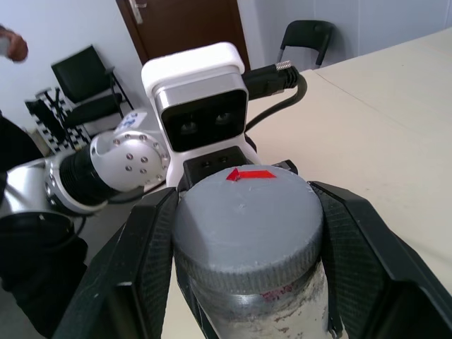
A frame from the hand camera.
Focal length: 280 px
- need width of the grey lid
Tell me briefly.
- 1.7 inches or so.
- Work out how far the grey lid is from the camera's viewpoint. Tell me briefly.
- Somewhere near 3.0 inches.
